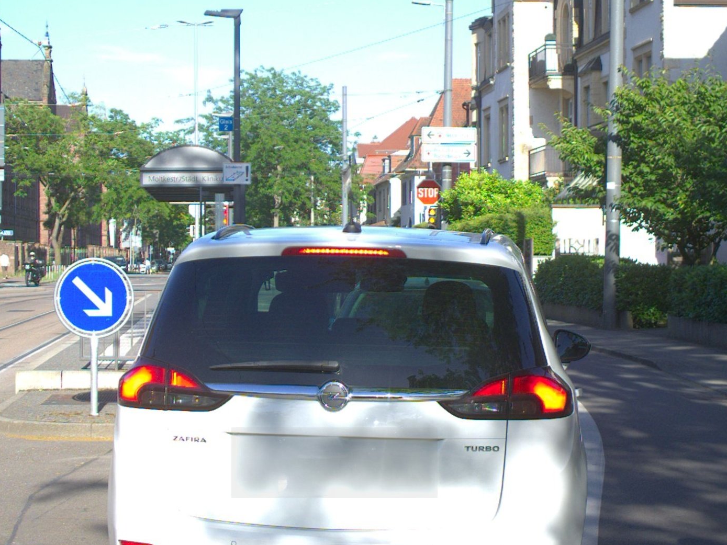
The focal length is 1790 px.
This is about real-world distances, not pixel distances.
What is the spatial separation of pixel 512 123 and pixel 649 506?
6059cm

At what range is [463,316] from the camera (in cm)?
634

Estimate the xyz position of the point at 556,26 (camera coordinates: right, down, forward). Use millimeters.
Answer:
(7189, -9108, 67020)

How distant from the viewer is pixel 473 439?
20.4 ft

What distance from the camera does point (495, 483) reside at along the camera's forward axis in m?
6.27

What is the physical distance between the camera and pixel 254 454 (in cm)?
632

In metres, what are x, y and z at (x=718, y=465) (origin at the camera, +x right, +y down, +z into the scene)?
(2.68, 1.45, 13.63)

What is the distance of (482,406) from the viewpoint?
621 cm

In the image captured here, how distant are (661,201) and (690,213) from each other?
61cm

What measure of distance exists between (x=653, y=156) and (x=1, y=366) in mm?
16004

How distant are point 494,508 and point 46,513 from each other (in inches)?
194

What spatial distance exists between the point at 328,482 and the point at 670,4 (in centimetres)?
4626

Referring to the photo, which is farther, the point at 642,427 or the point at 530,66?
the point at 530,66

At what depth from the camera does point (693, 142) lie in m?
30.1

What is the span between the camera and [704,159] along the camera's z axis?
30.3 meters

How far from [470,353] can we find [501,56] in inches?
2735

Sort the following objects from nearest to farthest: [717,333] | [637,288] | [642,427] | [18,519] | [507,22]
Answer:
1. [18,519]
2. [642,427]
3. [717,333]
4. [637,288]
5. [507,22]

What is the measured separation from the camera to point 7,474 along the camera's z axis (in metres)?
12.2

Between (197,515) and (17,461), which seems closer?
(197,515)

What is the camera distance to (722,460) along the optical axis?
14.0m

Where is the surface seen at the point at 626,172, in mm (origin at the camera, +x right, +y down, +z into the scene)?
(5069, -1906, 34736)

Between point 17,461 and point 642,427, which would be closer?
point 17,461

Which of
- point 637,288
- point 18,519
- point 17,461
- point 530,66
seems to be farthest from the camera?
point 530,66
